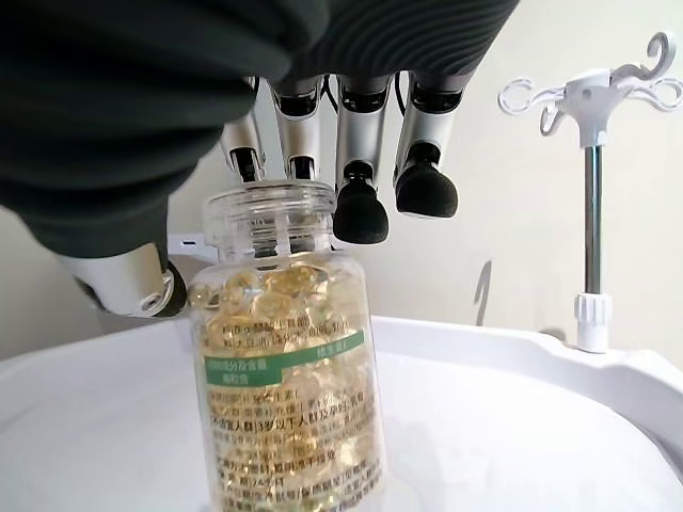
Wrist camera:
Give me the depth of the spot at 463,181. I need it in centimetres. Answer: 60.7 centimetres
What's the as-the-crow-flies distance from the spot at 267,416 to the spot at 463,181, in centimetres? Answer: 61.0 centimetres
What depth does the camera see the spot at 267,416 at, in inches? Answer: 3.2 inches
